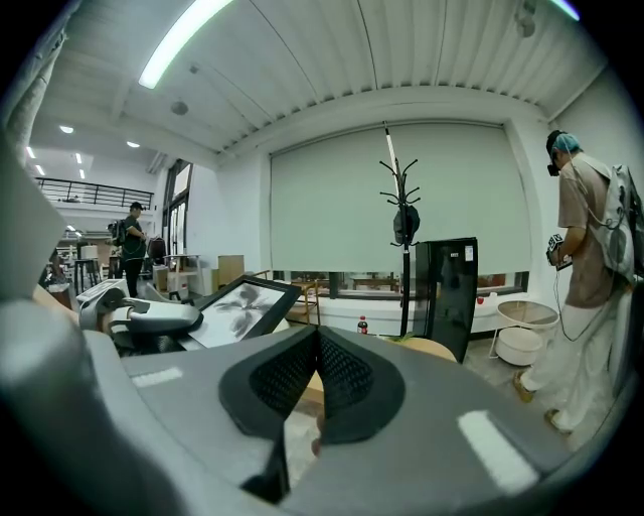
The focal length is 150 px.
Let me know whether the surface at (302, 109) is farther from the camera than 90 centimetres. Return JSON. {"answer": true}
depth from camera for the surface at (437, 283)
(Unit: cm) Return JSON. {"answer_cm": 88.6}
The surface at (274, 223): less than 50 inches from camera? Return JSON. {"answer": false}
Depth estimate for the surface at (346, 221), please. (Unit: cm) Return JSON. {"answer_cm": 170.2}
